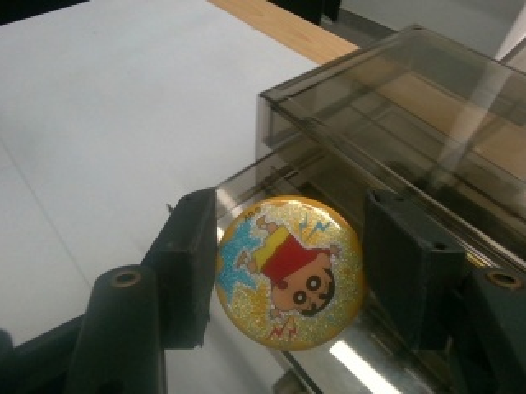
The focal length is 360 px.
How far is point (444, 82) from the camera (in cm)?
19.4
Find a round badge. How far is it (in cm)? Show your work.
Position in the image: (290, 268)
Endpoints: (290, 197), (290, 350)
Size in pixels = 350 - 197 = 153 px
True size ≈ 3.6 cm
Distance = focal length * true size / size in pixels = 360 * 3.6 / 153 = 8.5 cm
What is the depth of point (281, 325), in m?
0.081
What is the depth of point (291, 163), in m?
0.189
